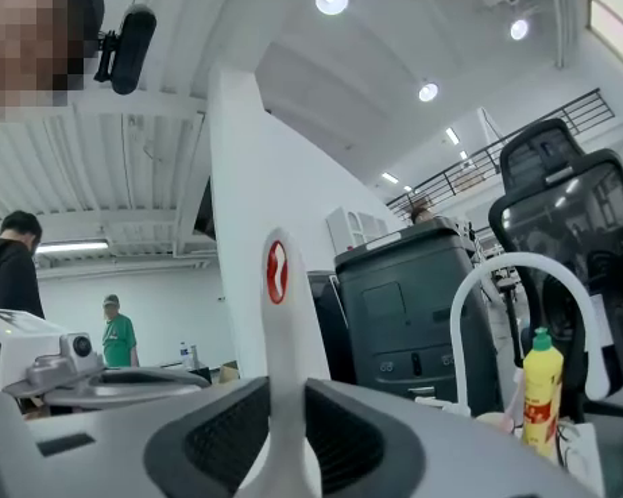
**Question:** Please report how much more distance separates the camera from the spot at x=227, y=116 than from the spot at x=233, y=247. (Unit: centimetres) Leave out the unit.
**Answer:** 14.3

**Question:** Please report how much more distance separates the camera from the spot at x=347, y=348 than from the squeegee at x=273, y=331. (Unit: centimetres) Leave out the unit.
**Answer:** 96.1

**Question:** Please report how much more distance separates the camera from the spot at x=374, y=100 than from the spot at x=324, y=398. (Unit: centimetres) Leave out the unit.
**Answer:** 418.3

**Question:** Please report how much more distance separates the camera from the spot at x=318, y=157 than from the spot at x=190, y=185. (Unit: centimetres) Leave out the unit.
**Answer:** 96.6

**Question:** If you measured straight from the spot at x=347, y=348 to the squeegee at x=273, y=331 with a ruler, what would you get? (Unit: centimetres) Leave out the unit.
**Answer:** 111.6

